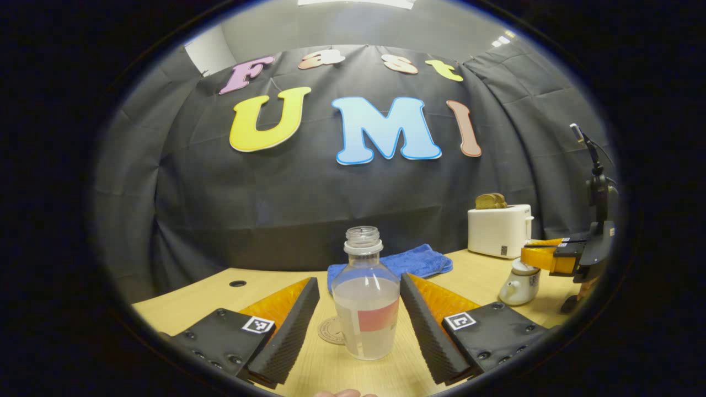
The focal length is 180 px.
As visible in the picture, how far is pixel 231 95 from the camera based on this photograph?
52.7 cm

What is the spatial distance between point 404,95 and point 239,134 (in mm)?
656

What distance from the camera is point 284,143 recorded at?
0.517m

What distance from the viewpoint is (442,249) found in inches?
20.86

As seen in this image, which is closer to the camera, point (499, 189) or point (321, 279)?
point (321, 279)

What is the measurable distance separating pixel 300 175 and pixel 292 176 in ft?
0.082

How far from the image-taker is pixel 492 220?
37.4 centimetres

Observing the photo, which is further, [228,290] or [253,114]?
[253,114]

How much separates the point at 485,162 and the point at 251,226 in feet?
2.989

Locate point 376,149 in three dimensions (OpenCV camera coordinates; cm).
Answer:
(7.3, -18.6, 53.1)

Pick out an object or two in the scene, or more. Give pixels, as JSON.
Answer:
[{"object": "water bottle", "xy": [366, 302]}, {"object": "round coaster", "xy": [332, 330]}, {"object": "teapot", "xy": [518, 283]}]

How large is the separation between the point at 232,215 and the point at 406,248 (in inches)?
22.97

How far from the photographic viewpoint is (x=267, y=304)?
8.4cm

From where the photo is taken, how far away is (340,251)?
0.508m

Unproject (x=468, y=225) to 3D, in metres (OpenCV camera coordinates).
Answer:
(0.383, 0.093, 0.490)

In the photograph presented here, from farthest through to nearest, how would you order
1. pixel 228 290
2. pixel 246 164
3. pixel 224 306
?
pixel 246 164 > pixel 228 290 > pixel 224 306

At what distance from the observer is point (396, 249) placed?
0.521 m

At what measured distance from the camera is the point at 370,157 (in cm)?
52.2
